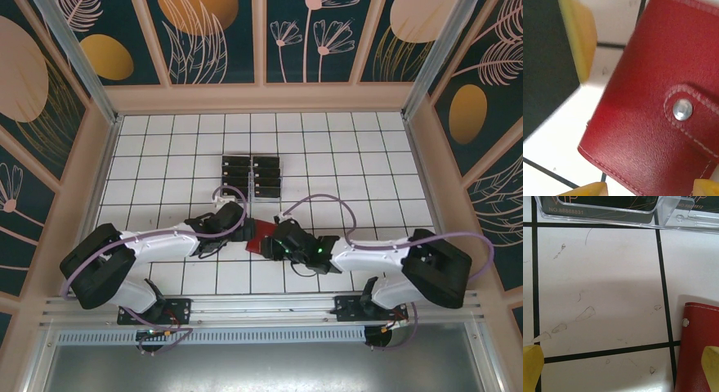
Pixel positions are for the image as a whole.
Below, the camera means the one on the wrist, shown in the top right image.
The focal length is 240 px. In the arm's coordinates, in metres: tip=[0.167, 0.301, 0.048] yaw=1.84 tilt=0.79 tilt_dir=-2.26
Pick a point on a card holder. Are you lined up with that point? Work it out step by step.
Card holder: at (663, 133)
Where the gripper would land if lowered straight down: (679, 183)
Gap right in the picture ≈ -0.006 m
Gap up in the picture ≈ 0.024 m
Picture right, in the arm's axes = (cos(yaw), sin(yaw)) = (cos(1.84), sin(1.84)) = (-0.266, 0.964)
Picture up, in the arm's axes = (-sin(yaw), cos(yaw)) = (-0.964, -0.266)
Move = gap right × picture right + gap up × picture up = -0.006 × (-0.266, 0.964) + 0.024 × (-0.964, -0.266) = (-0.022, -0.012) m
New position = tip + move = (0.167, 0.301) + (-0.022, -0.012) = (0.145, 0.289) m
Distance to move = √((-0.022)² + (-0.012)²) = 0.025 m
Lined up (within 0.02 m)? 0.025 ≥ 0.02, so no
